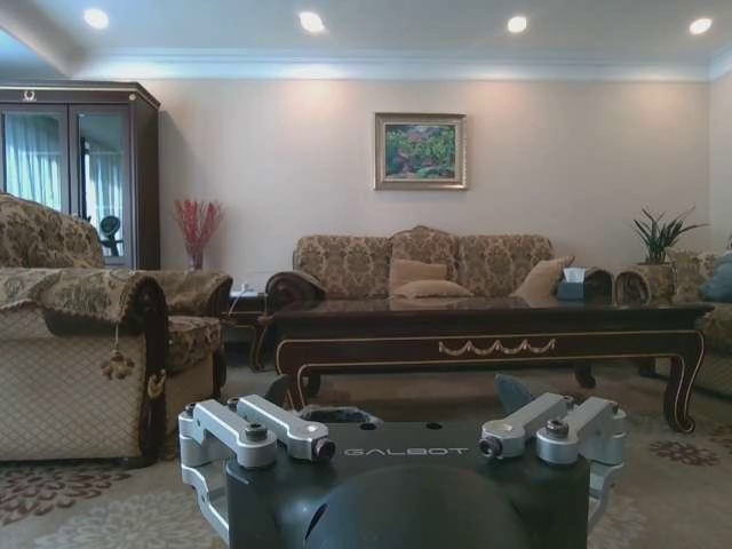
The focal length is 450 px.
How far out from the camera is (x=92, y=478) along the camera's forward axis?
1.446 meters

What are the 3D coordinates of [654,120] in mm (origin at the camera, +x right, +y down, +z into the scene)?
(2549, -1422, 3956)

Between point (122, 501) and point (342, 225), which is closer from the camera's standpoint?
point (122, 501)

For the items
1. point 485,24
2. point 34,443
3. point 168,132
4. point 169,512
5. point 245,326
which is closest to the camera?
point 169,512

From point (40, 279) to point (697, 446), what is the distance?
2293mm

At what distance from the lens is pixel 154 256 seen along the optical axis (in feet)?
11.892

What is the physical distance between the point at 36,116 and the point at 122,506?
3.271 m

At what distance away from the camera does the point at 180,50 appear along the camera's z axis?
3.725 metres

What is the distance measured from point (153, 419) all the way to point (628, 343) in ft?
5.852

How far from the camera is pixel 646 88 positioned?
12.980 feet

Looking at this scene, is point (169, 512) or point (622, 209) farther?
point (622, 209)

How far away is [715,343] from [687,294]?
445 mm

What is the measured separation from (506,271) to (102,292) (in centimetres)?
287.9

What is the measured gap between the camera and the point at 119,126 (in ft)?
10.951

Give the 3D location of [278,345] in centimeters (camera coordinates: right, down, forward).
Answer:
(-32.8, 24.1, 166.6)

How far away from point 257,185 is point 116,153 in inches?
42.08

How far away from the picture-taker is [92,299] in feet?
4.396

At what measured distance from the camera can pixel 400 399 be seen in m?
2.327

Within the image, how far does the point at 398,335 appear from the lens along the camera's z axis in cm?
169.3

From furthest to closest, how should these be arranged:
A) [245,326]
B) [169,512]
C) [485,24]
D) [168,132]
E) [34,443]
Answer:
1. [168,132]
2. [485,24]
3. [245,326]
4. [34,443]
5. [169,512]

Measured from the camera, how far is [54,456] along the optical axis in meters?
1.474

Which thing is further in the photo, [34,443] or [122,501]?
[34,443]

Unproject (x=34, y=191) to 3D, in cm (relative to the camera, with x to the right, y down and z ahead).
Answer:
(-248.3, -66.8, 333.5)
